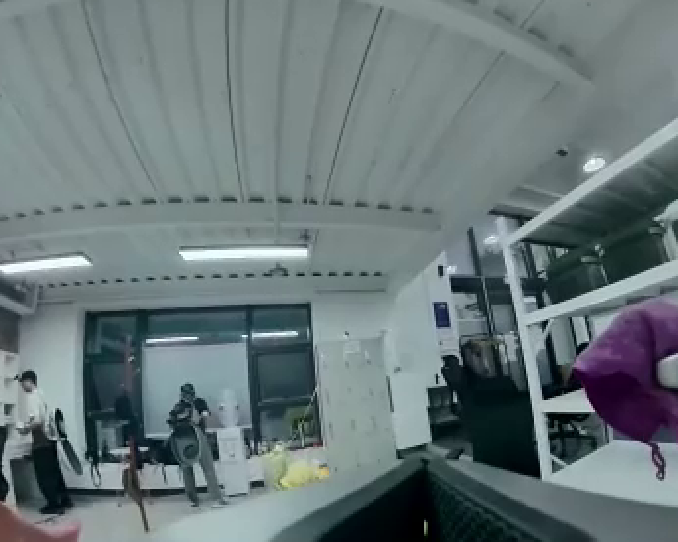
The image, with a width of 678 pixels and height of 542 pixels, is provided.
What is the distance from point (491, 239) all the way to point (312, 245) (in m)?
4.41

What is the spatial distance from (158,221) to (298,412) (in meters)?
3.12

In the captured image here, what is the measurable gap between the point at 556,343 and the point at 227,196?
6707 millimetres

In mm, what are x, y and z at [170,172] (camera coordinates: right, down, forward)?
(-1338, -787, 2301)

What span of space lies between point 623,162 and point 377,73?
4.613 ft

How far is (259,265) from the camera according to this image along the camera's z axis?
4143 millimetres

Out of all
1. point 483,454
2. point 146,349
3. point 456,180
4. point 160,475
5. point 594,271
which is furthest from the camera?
point 146,349

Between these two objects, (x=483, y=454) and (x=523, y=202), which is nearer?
(x=483, y=454)

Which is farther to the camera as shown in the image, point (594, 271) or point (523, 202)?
point (523, 202)

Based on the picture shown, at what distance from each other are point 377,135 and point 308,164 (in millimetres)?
595

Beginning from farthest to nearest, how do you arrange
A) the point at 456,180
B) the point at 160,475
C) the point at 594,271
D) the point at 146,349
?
the point at 146,349, the point at 160,475, the point at 456,180, the point at 594,271

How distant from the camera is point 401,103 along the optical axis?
1.84 meters

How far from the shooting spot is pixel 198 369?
4181 millimetres

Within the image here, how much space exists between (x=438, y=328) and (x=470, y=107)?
11.861 feet

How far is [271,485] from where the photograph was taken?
10.755 ft

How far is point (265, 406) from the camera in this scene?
4.12 meters

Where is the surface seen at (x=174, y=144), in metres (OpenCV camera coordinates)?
(-1.183, -0.900, 2.049)

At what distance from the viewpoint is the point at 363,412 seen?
3.62 meters

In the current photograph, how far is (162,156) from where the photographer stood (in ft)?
6.99

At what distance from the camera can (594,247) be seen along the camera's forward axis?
3.391 feet

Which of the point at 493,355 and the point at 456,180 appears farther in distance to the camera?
the point at 493,355

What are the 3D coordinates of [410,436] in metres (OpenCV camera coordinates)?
(0.892, 2.219, 3.503)

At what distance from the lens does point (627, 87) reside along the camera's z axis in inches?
45.42
